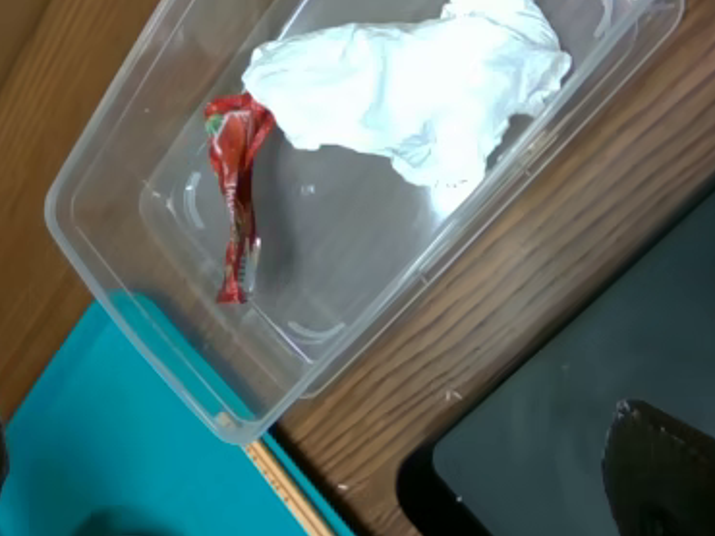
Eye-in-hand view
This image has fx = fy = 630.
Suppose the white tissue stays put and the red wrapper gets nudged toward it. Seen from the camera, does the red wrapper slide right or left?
Right.

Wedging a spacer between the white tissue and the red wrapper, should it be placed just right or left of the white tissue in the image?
Left.

